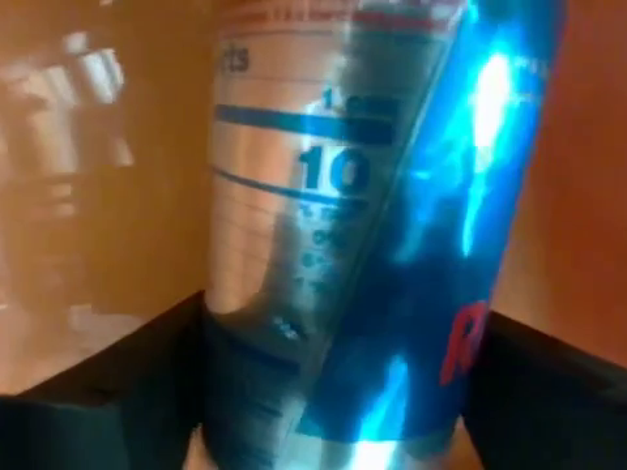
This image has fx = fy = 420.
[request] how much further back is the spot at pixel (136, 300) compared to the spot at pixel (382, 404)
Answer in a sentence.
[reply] The spot at pixel (136, 300) is farther by 33 millimetres.
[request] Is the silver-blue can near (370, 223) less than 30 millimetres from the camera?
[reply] no
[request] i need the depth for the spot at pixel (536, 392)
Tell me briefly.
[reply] Close to 69 millimetres.
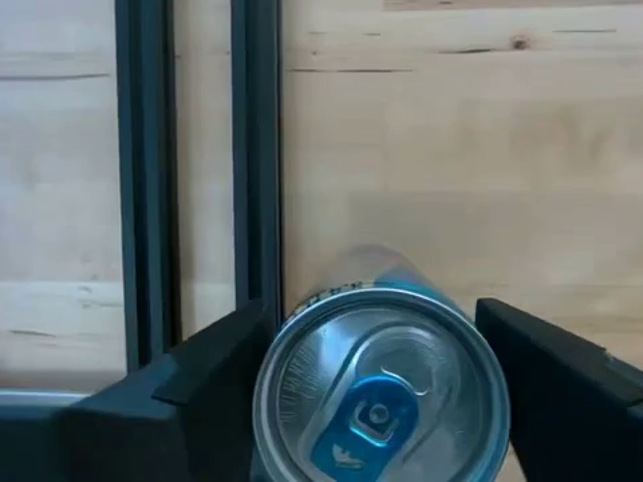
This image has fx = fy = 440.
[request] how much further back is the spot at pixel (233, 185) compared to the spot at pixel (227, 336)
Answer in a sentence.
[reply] The spot at pixel (233, 185) is farther by 132 millimetres.
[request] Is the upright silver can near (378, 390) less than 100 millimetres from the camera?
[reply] yes
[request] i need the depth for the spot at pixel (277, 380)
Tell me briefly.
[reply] Close to 84 millimetres.
